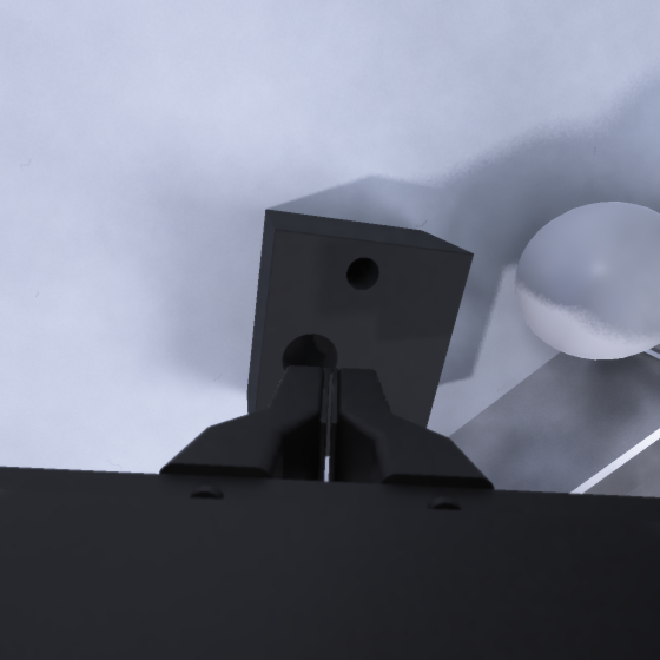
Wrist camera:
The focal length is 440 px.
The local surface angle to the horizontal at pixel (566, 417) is 90 deg.
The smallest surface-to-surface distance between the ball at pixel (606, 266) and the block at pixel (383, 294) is 3.5 centimeters.
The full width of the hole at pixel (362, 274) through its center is 1.1 centimeters.
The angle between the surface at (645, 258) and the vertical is 53 deg.
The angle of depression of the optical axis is 65 deg.
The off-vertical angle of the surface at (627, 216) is 23 deg.
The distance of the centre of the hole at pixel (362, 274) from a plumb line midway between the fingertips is 2.9 centimeters.
